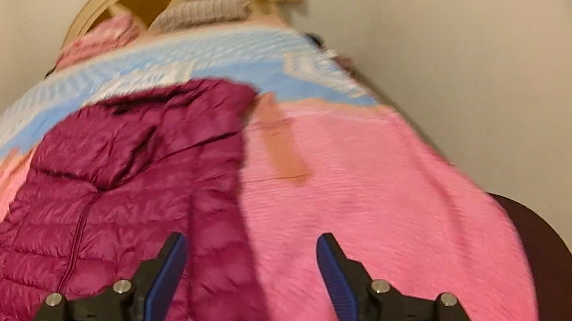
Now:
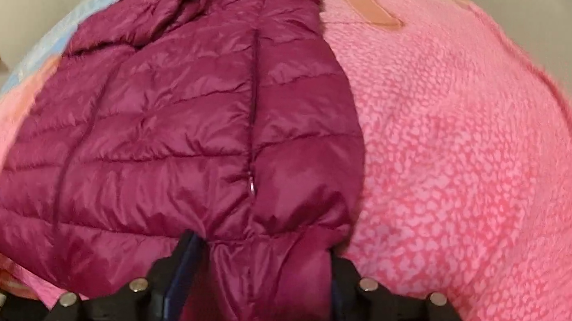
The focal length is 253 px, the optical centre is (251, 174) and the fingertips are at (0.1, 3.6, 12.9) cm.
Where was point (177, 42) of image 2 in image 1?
[132, 197]
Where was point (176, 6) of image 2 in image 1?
[128, 158]
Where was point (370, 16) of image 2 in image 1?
[282, 169]
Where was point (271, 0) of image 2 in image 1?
[204, 158]
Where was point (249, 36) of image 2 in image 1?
[185, 204]
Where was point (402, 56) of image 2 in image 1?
[298, 216]
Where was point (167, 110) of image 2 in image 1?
[132, 264]
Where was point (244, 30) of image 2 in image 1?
[181, 197]
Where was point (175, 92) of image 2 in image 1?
[136, 250]
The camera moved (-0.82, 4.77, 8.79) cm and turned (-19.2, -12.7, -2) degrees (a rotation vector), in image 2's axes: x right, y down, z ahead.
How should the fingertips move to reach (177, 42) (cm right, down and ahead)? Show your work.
In image 1: (132, 197)
Lens distortion: too large to triangulate
Depth ≈ 19.7 cm
Right of the camera ≈ -6.6 cm
Down from the camera ≈ -11.8 cm
Offset = (right, down, depth) - fingertips = (-6.6, -11.8, 19.7) - (0.1, 3.6, 12.9) = (-6.7, -15.4, 6.8) cm
Is that point where the fingertips would close? no
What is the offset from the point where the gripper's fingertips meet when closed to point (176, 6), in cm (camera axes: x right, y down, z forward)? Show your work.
In image 1: (128, 158)
Lens distortion: too large to triangulate
Depth ≈ 23.1 cm
Right of the camera ≈ -8.5 cm
Down from the camera ≈ -19.0 cm
Offset = (right, down, depth) - fingertips = (-8.5, -19.0, 23.1) - (0.1, 3.6, 12.9) = (-8.6, -22.6, 10.2) cm
Is that point where the fingertips would close? no
